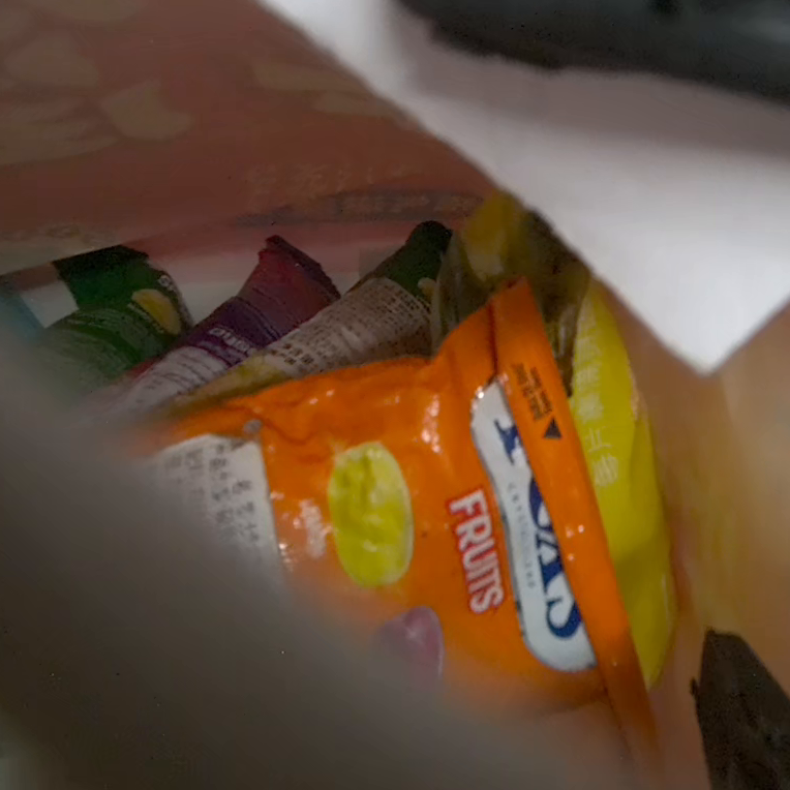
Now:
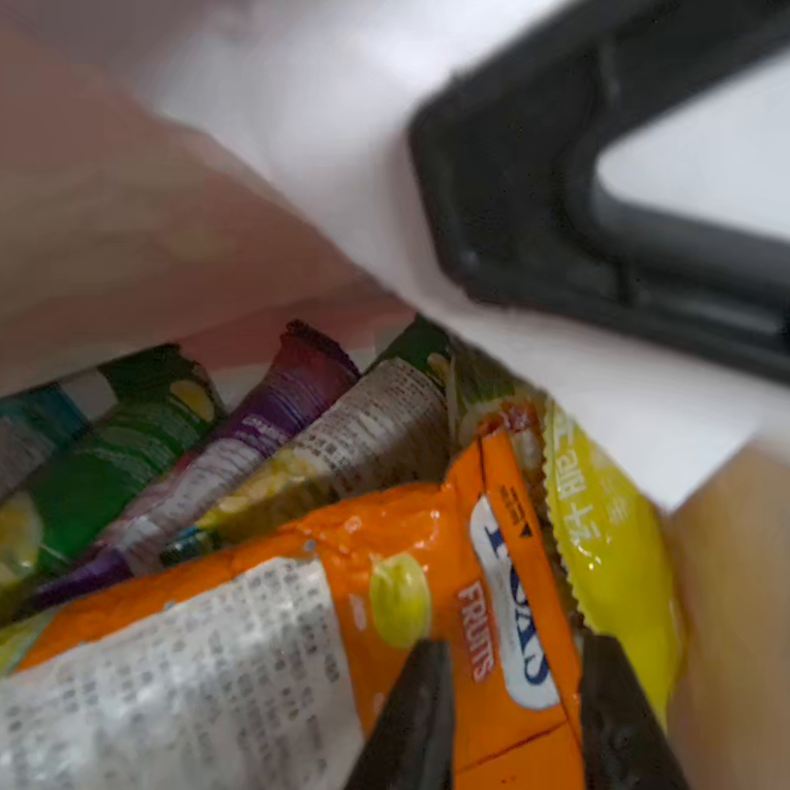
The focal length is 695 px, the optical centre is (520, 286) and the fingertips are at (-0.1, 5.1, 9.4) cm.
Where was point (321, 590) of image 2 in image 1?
[254, 485]
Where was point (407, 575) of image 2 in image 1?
[380, 473]
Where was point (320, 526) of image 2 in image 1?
[272, 405]
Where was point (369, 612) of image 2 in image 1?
[326, 523]
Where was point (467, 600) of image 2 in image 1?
[465, 514]
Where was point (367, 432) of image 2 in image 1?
[346, 345]
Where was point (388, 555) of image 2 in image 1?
[354, 444]
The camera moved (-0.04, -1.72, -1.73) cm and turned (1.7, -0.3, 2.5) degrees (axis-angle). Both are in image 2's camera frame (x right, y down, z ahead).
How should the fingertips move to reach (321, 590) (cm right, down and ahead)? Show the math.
Same point in image 1: (254, 485)
Lens distortion: small, but non-square pixels can throw off triangulation
Depth by eye: about 12.3 cm
Right of the camera: about -3.5 cm
Down from the camera: about 5.0 cm
Offset = (right, down, depth) - fingertips = (-3.5, 5.0, 12.3) - (-0.1, 5.1, 9.4) = (-3.4, -0.1, 2.9) cm
Is that point where the fingertips would close? no
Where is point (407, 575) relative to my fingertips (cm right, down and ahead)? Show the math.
Same point in image 1: (380, 473)
Lens distortion: small, but non-square pixels can throw off triangulation
Depth by eye: about 12.7 cm
Right of the camera: about -2.1 cm
Down from the camera: about 4.9 cm
Offset = (right, down, depth) - fingertips = (-2.1, 4.9, 12.7) - (-0.1, 5.1, 9.4) = (-2.0, -0.2, 3.3) cm
Is that point where the fingertips would close? no
